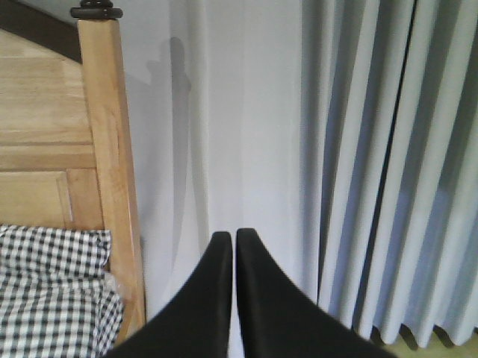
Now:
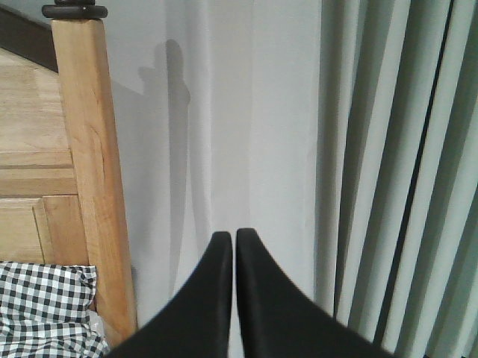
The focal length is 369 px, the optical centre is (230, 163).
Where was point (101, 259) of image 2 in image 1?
[115, 225]
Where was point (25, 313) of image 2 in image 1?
[50, 269]
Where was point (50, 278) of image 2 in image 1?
[71, 241]
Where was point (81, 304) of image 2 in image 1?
[97, 263]
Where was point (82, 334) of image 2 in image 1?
[99, 287]
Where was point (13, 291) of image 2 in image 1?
[40, 251]
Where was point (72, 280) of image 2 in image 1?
[89, 243]
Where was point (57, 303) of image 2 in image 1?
[78, 261]
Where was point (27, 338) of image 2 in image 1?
[53, 288]
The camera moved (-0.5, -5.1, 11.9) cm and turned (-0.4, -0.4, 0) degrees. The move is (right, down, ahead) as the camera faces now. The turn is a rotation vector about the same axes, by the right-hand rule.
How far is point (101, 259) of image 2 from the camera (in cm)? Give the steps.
In image 1: (115, 225)
Lens distortion: small
Without the rotation = (115, 225) rotated by (0.4, 0.4, 0) degrees = (118, 222)
Parallax in y = 222 − 259 = -37 px
Pixels from centre = 222 − 163 = 59 px
Depth = (focal length × move down − pixels from centre × move ahead) / parallax = (369 × (-5.1) − 59 × 11.9) / (-37) = (-1881.9 − 702.1) / (-37) = -2584 / (-37) = 69.8 cm
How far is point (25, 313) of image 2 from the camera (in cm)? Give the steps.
In image 1: (50, 269)
Lens distortion: small
Without the rotation = (50, 269) rotated by (0.4, 0.4, 0) degrees = (54, 266)
Parallax in y = 266 − 313 = -47 px
Pixels from centre = 266 − 163 = 103 px
Depth = (focal length × move down − pixels from centre × move ahead) / parallax = (369 × (-5.1) − 103 × 11.9) / (-47) = (-1881.9 − 1225.7) / (-47) = -3107.6 / (-47) = 66.1 cm
